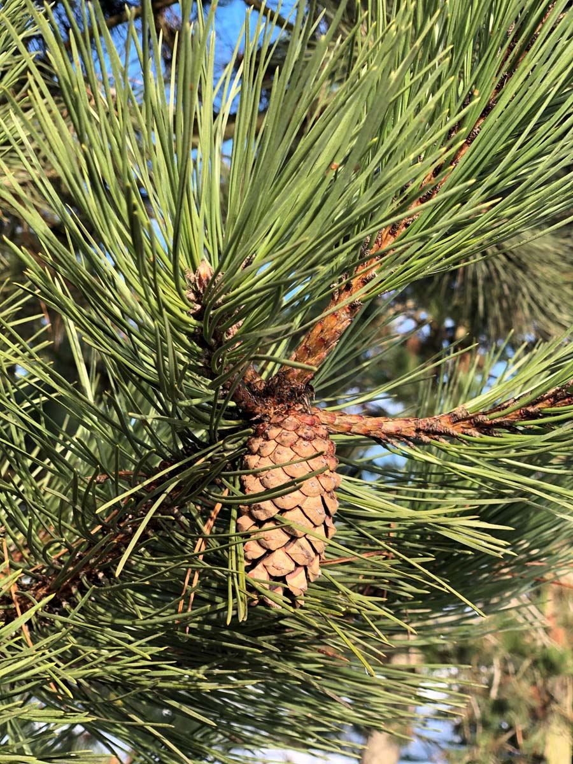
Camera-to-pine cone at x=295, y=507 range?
About 391 mm
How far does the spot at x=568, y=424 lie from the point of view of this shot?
About 399 mm
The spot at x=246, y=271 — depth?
About 346 mm
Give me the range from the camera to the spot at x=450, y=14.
About 402 mm
